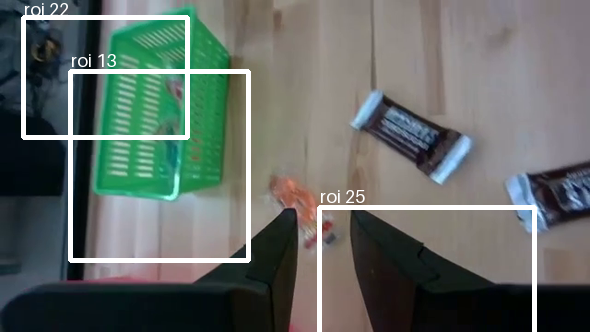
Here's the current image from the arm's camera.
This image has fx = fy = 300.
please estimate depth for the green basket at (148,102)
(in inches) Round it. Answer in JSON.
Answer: {"value_in": 12}
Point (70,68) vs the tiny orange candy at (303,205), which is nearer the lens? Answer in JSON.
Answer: {"value": "tiny orange candy at (303,205)"}
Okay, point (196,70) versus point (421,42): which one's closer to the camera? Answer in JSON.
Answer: {"value": "point (421,42)"}
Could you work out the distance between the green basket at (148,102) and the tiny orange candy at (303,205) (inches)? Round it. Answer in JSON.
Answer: {"value_in": 8}
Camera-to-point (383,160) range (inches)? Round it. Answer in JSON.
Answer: {"value_in": 8}
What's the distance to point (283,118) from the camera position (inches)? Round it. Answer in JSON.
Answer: {"value_in": 10}
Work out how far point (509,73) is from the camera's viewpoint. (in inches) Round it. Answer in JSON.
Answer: {"value_in": 7}
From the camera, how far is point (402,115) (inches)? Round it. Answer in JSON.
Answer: {"value_in": 8}
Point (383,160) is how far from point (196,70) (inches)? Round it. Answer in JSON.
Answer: {"value_in": 6}
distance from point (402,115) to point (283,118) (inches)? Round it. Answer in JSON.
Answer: {"value_in": 4}
